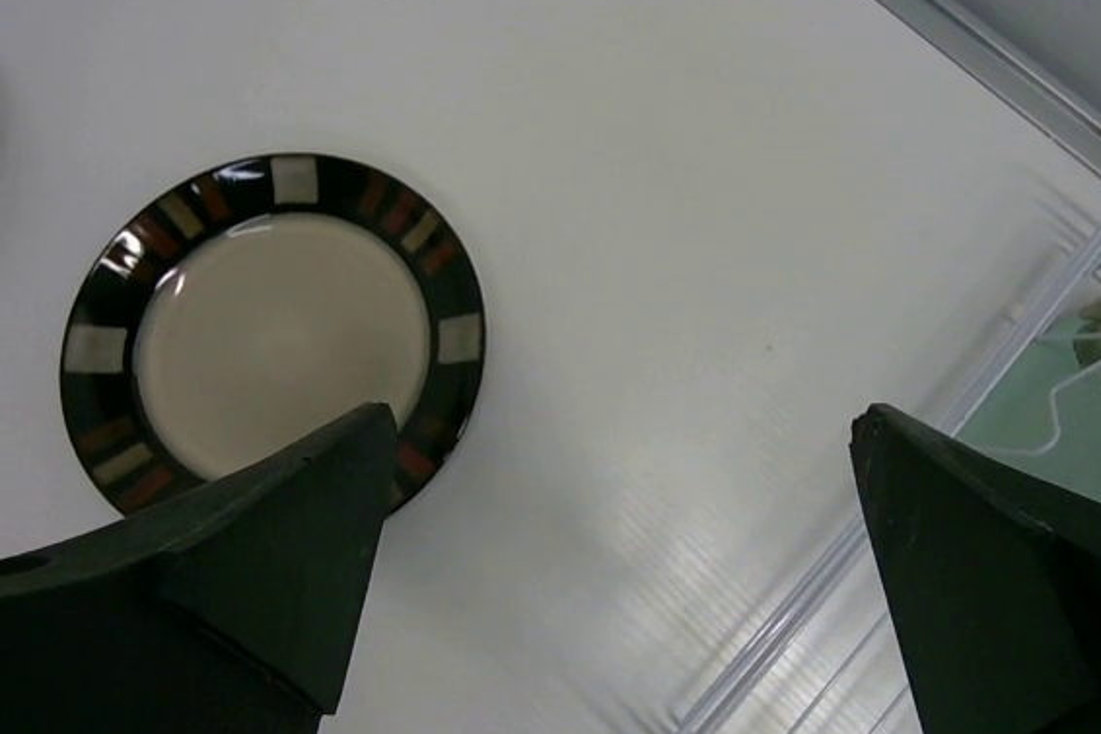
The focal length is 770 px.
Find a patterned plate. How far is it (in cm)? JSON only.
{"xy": [286, 291], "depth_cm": 43.2}
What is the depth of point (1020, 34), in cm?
53.2
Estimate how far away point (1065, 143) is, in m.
0.501
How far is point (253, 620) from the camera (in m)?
0.093
